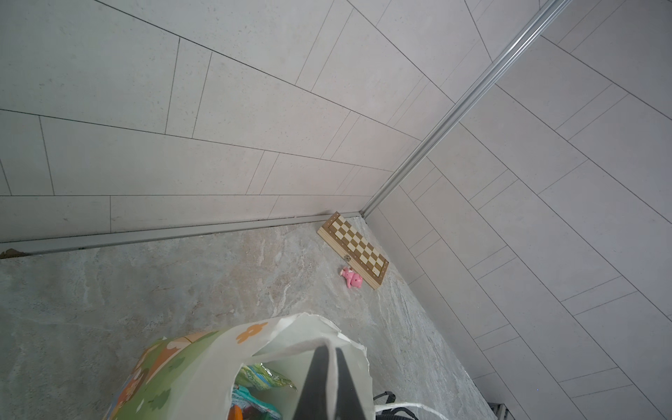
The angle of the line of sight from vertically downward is 59°.
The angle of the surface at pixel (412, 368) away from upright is 90°.
